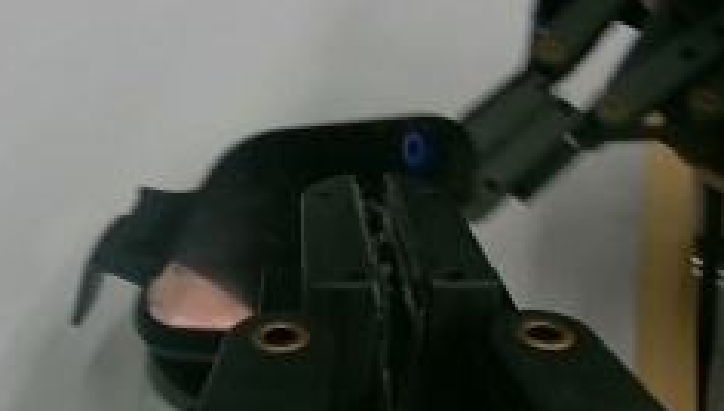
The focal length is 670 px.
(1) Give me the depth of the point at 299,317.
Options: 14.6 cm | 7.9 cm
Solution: 7.9 cm
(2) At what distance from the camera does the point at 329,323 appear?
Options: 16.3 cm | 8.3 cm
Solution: 8.3 cm
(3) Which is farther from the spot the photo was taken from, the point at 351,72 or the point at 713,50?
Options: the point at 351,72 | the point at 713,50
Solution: the point at 351,72
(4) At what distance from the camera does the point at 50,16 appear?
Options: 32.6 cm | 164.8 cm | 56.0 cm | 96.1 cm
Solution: 32.6 cm
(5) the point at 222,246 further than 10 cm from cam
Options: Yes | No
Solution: Yes
